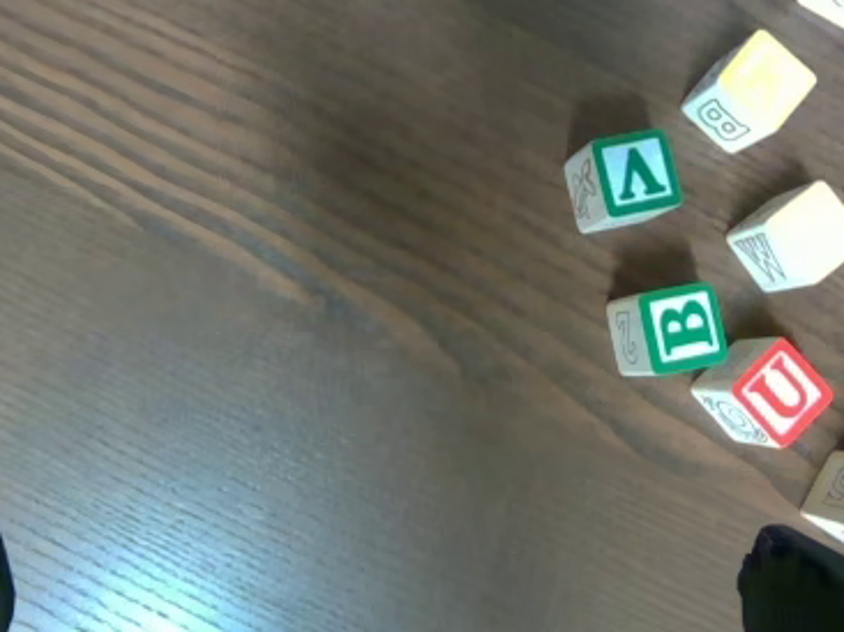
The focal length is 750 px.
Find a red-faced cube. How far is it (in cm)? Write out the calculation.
Pixel: (766, 395)
Opposite edges: (725, 430), (802, 357)
Size in pixels = √((802 − 725)² + (430 − 357)²) = 106 px
Actual size ≈ 4.0 cm
Distance = focal length × actual size / size in pixels = 750 × 4.0 / 106 = 28.3 cm
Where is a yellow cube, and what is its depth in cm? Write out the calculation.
Pixel: (741, 104)
Opposite edges: (718, 62), (780, 124)
Size in pixels = √((780 − 718)² + (124 − 62)²) = 88 px
Actual size ≈ 3.3 cm
Distance = focal length × actual size / size in pixels = 750 × 3.3 / 88 = 28.1 cm
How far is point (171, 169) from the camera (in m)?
0.293
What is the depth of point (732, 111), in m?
0.289
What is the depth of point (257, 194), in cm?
29.5
